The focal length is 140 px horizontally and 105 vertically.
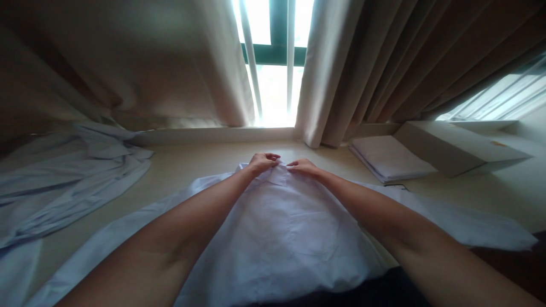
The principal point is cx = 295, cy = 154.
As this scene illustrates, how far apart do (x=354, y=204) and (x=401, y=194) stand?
286 mm

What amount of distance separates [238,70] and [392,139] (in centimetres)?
67.8

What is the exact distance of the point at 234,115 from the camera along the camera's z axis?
541 mm

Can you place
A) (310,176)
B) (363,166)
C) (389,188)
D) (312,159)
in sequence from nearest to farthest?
(310,176) < (389,188) < (363,166) < (312,159)

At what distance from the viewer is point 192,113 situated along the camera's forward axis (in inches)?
21.94

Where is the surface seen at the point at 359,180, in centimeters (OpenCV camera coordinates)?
(23.7, 12.8, 49.8)

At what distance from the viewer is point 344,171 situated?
546 mm

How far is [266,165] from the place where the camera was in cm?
38.6

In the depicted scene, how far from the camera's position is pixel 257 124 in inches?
26.91

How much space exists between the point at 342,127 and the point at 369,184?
0.972ft

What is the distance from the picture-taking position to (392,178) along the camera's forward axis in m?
0.45

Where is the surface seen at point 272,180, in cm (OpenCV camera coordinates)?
(-7.5, 11.0, 43.9)

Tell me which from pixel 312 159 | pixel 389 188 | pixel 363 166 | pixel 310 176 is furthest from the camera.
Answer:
pixel 312 159

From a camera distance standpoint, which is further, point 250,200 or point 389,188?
point 389,188

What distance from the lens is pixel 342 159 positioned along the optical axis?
0.59 m

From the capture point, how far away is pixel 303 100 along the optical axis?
49.2 centimetres

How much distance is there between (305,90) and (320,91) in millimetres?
63

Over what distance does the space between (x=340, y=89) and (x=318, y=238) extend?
538 millimetres

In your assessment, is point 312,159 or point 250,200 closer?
point 250,200

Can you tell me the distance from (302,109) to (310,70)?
154 millimetres

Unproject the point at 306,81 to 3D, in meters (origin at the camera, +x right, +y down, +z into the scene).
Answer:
(0.036, -0.317, 0.444)

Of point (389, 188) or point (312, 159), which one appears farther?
point (312, 159)

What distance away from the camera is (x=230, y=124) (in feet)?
1.85
